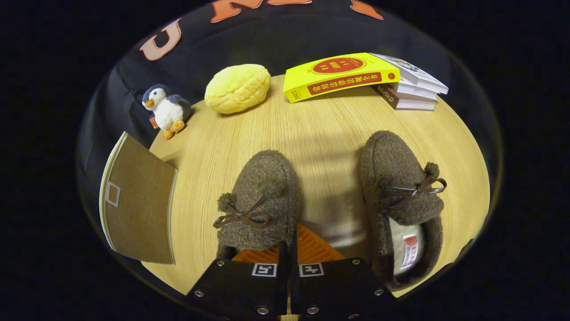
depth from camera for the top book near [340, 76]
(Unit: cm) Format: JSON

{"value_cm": 21.7}

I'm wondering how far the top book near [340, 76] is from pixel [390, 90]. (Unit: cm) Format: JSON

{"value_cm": 11.9}

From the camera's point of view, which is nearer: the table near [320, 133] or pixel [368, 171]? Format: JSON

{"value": "pixel [368, 171]"}

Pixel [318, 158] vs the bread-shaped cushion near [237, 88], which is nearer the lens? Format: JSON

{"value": "pixel [318, 158]"}

